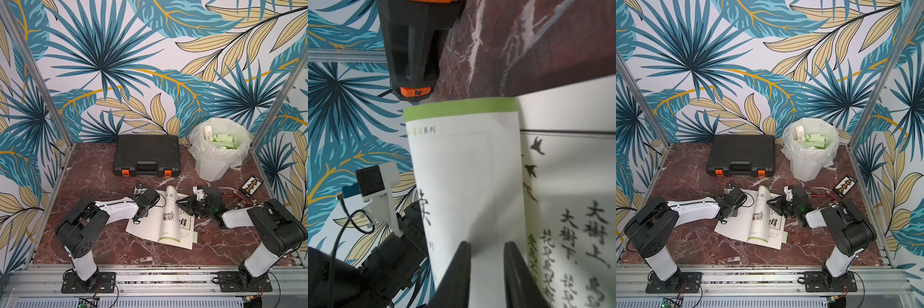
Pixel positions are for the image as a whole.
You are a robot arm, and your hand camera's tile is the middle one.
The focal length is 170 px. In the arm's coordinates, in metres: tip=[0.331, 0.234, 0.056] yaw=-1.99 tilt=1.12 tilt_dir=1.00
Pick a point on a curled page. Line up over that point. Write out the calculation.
Curled page: pixel (465, 173)
Going straight down, the gripper lands at: (502, 243)
Error right in the picture: about -0.017 m
Error up in the picture: about 0.036 m
Picture right, in the arm's axes = (cos(yaw), sin(yaw)) = (cos(-1.99), sin(-1.99)) = (-0.407, -0.913)
Picture up, in the arm's axes = (-sin(yaw), cos(yaw)) = (0.913, -0.407)
Move = error right * picture right + error up * picture up = -0.017 * (-0.407, -0.913) + 0.036 * (0.913, -0.407) = (0.040, 0.001) m
Target = tip + move = (0.331, 0.234) + (0.040, 0.001) = (0.371, 0.235) m
Distance to move = sqrt(0.040^2 + 0.001^2) = 0.040 m
Lined up to begin with (within 0.02 m)? 0.040 >= 0.02, so no
